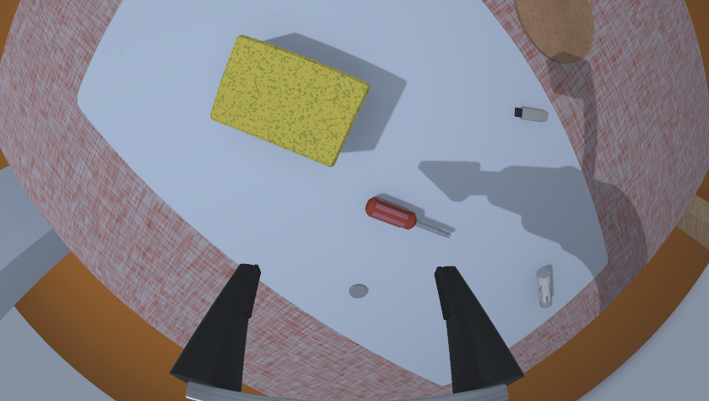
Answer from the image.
checking depth order, the plug at (531, 114) or the battery at (544, 287) nearer the camera? Answer in a sentence.

The plug sits closer.

Tell me if the sponge at (288, 99) is nearer to the camera than 10 centimeters. Return a boolean.

false

Which is nearer to us in this shot, the screwdriver at (398, 215) or the coin at (358, 291)? Answer in a sentence.

The screwdriver is closer to the camera.

Estimate depth: pixel (157, 142). No need to be exact. Tell me briefly.

Depth: 21 centimeters.

At what distance from the camera does pixel (166, 115) appear? No need to be exact. Answer in a sentence.

The camera is 20 centimeters from pixel (166, 115).

What's the distance between the screwdriver at (398, 215) and the coaster at (558, 27)? No need to be exact. Tell me briefly.

approx 23 centimeters

I'm trying to figure out how much farther back pixel (325, 246) is than pixel (372, 85). Any idea? No need to be exact. Tell me briefly.

Estimated 6 centimeters.

